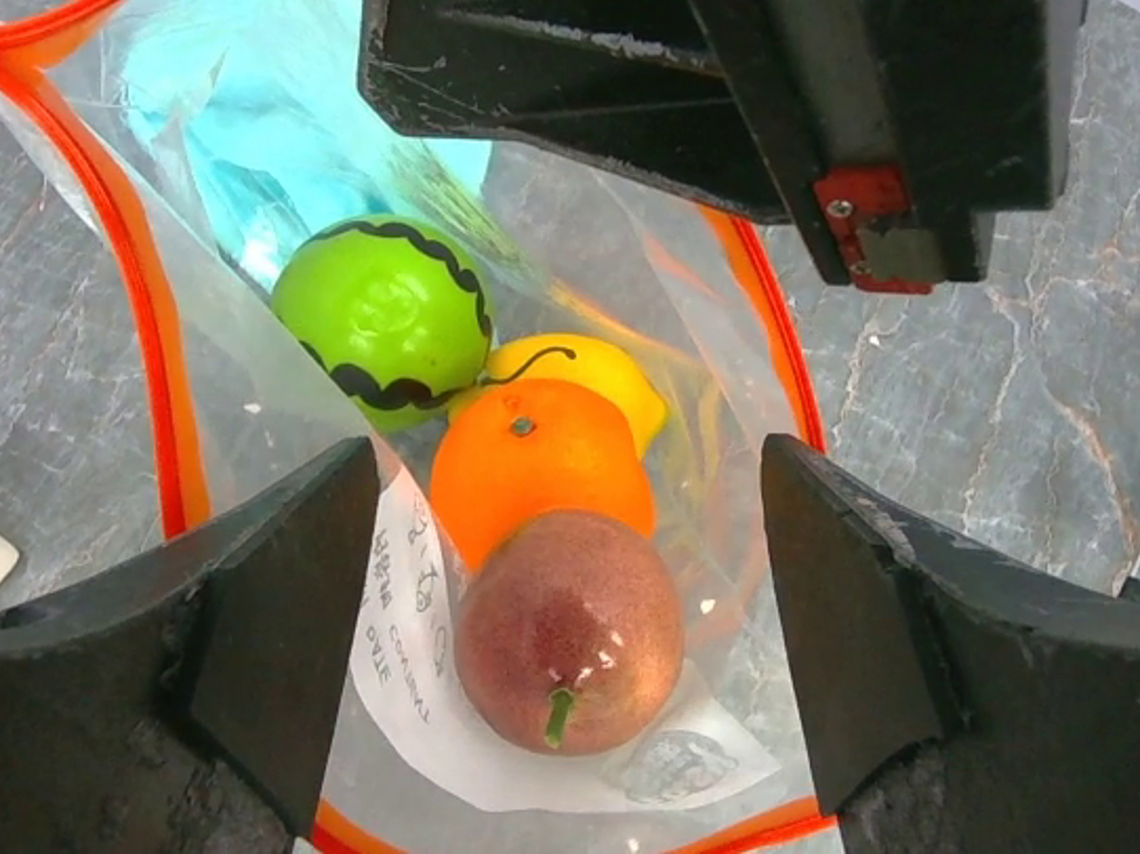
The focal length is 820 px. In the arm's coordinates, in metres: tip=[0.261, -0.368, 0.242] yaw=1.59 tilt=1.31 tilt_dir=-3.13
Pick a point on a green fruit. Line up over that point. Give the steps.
Green fruit: pixel (381, 295)
Spot straight below the gripper: (565, 453)
Gap right in the picture ≈ -0.061 m
Gap up in the picture ≈ 0.092 m
Picture right, in the arm's axes = (cos(yaw), sin(yaw)) = (cos(1.59), sin(1.59)) = (-0.019, 1.000)
Picture up, in the arm's axes = (-sin(yaw), cos(yaw)) = (-1.000, -0.019)
Move = gap right × picture right + gap up × picture up = -0.061 × (-0.019, 1.000) + 0.092 × (-1.000, -0.019) = (-0.091, -0.063) m
New position = tip + move = (0.261, -0.368) + (-0.091, -0.063) = (0.170, -0.431) m
Length of the move = √((-0.091)² + (-0.063)²) = 0.111 m
Lined up already (within 0.02 m)? 0.111 ≥ 0.02, so no
